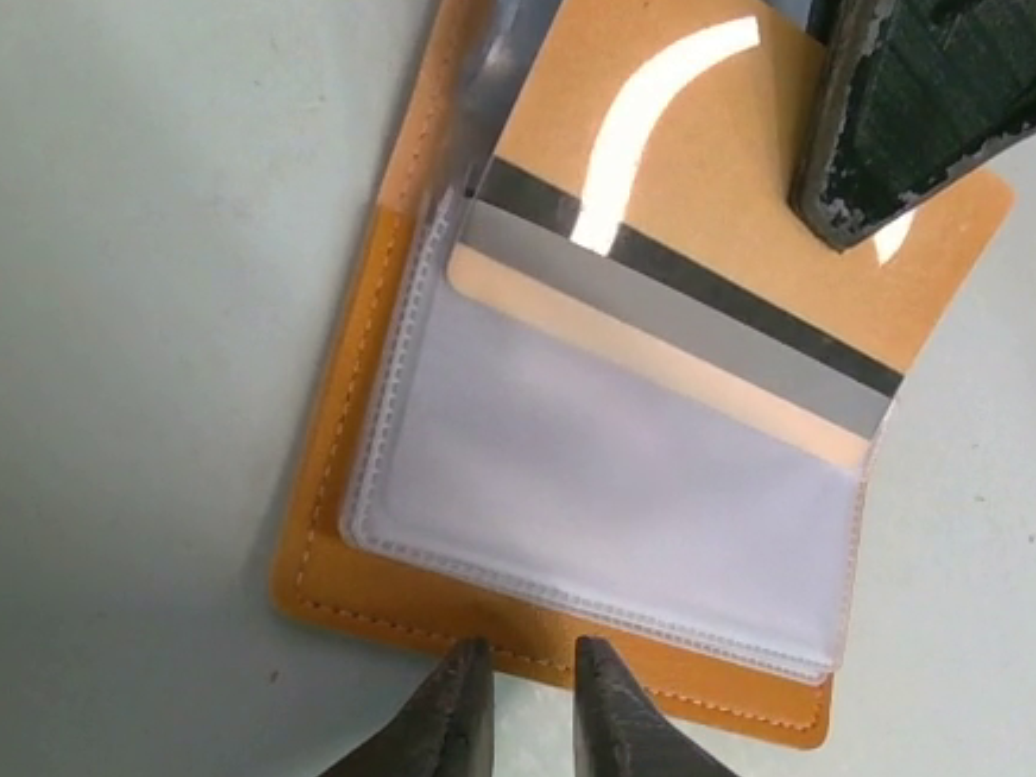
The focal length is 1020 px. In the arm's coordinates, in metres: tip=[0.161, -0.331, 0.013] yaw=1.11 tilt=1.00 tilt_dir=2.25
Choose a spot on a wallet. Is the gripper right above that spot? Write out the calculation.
Wallet: pixel (469, 533)
Spot straight below the gripper: (517, 658)
Gap right in the image: about -0.009 m
Gap up in the image: about 0.018 m
Image right, in the arm's axes = (cos(yaw), sin(yaw)) = (cos(1.11), sin(1.11)) = (0.445, 0.896)
Image up, in the arm's axes = (-sin(yaw), cos(yaw)) = (-0.896, 0.445)
Move = gap right * image right + gap up * image up = -0.009 * (0.445, 0.896) + 0.018 * (-0.896, 0.445) = (-0.020, 0.000) m
New position = tip + move = (0.161, -0.331) + (-0.020, 0.000) = (0.141, -0.331) m
Distance to move = sqrt((-0.020)^2 + 0.000^2) = 0.02000 m
Lined up (within 0.02 m)? 0.02000 >= 0.02, so no
